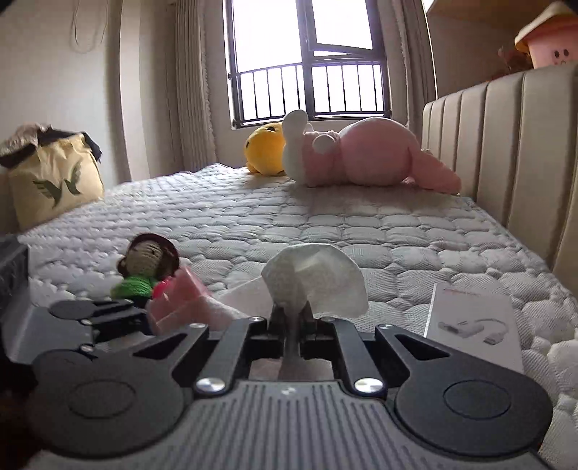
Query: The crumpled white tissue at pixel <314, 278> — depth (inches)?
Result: 5.1 inches.
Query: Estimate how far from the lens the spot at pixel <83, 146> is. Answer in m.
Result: 1.043 metres.
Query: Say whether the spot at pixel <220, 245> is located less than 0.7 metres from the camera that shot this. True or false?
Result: True.
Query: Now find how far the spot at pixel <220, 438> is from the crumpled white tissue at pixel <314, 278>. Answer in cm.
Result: 9.5 centimetres.
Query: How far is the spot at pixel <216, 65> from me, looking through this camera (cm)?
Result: 200.6 centimetres.
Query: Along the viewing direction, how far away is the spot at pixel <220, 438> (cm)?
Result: 4.0 centimetres.
